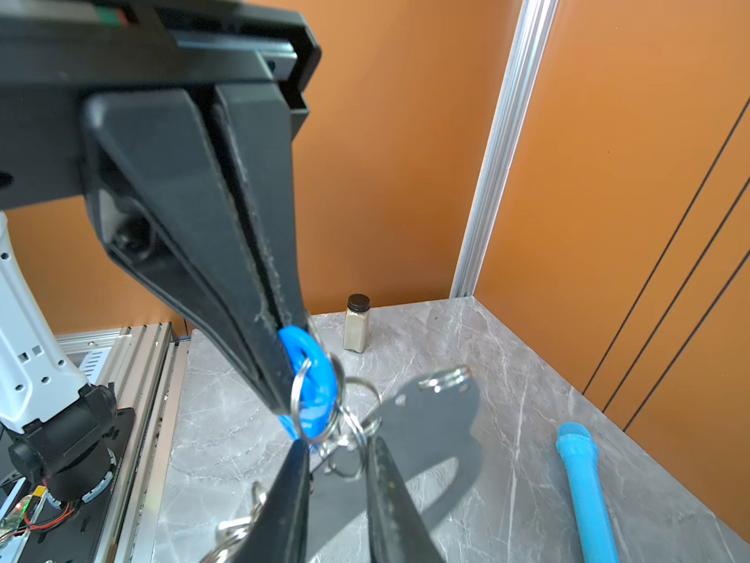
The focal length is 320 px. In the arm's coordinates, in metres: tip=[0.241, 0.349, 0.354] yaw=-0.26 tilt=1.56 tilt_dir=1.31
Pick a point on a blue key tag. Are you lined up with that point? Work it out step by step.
Blue key tag: pixel (316, 390)
Going straight down, the gripper lands: below the image
Gap right in the image ≈ -0.006 m
Gap up in the image ≈ 0.007 m
Image right, in the arm's axes = (cos(yaw), sin(yaw)) = (cos(-0.26), sin(-0.26)) = (0.966, -0.257)
Image up, in the arm's axes = (-sin(yaw), cos(yaw)) = (0.257, 0.966)
Move = gap right × image right + gap up × image up = -0.006 × (0.966, -0.257) + 0.007 × (0.257, 0.966) = (-0.004, 0.008) m
Target = tip + move = (0.241, 0.349) + (-0.004, 0.008) = (0.237, 0.357) m
Length of the move = √((-0.004)² + 0.008²) = 0.009 m
Lined up (within 0.02 m)? 0.009 < 0.02, so yes
